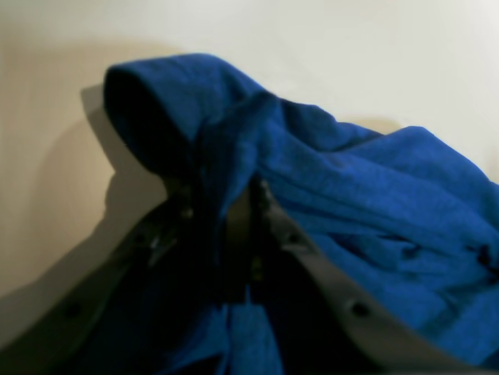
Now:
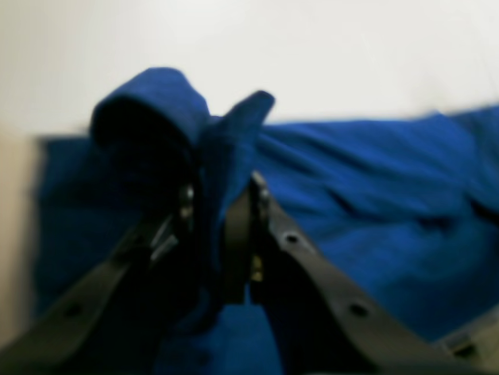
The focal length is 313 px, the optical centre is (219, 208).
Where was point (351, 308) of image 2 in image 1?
on the gripper
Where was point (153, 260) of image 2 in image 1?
on the gripper
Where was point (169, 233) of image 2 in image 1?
on the gripper
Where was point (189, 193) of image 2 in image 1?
on the gripper
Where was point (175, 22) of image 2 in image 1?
out of view
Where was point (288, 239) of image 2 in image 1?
on the gripper
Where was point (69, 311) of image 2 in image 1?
on the gripper
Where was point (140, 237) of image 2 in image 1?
on the gripper
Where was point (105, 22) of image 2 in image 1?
out of view
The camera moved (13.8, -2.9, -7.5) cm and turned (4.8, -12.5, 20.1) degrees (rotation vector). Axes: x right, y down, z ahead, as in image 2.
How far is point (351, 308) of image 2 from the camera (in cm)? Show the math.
Match in image 1: it moves with the camera, so can't triangulate
Depth by eye: about 6.4 cm
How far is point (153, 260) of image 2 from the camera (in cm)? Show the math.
Match in image 1: it moves with the camera, so can't triangulate
Depth by eye: about 8.2 cm
